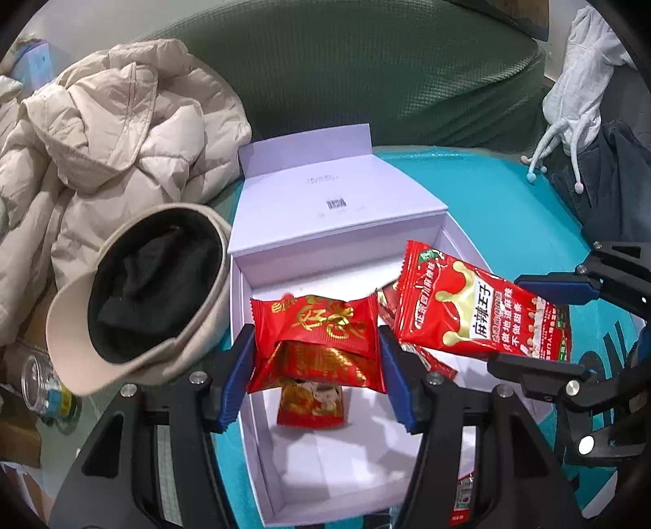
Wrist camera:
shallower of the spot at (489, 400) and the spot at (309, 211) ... The spot at (489, 400).
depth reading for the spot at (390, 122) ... 412 millimetres.
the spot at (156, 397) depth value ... 62 millimetres.
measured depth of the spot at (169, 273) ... 225 millimetres.
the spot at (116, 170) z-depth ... 228 millimetres.
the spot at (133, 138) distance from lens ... 256 millimetres.
